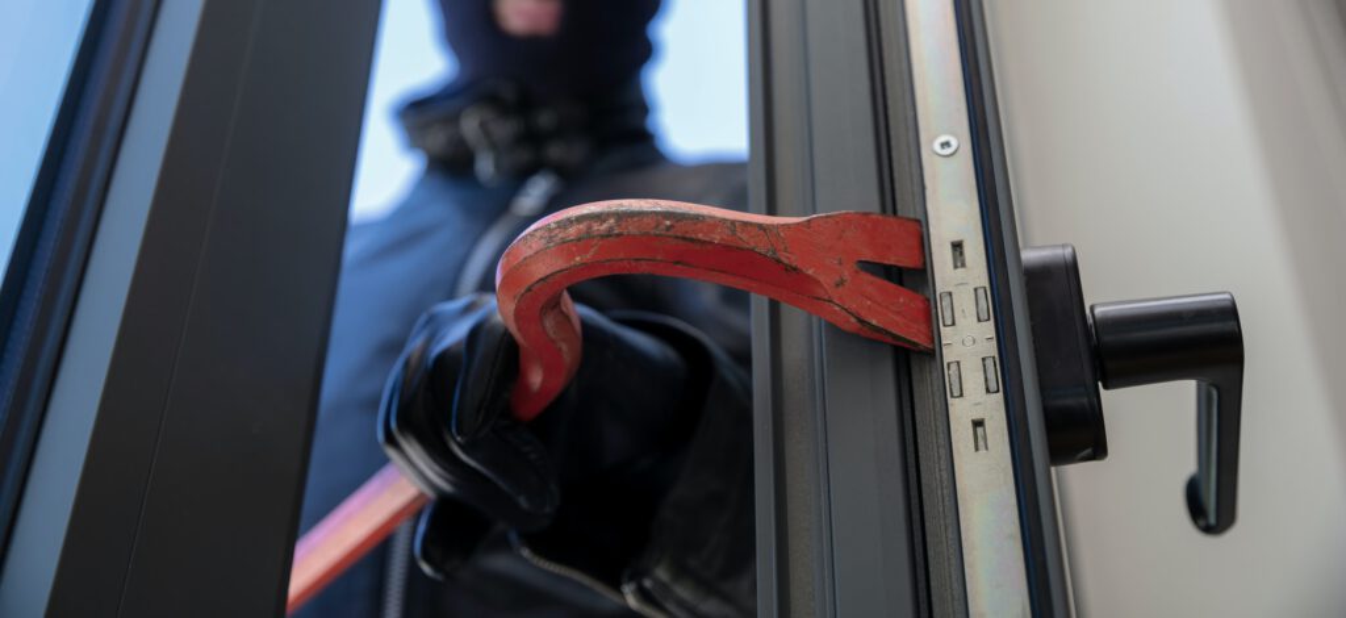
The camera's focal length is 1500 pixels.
Looking through the camera, the window handle lever near (x=1136, y=363) is about 472 millimetres away.
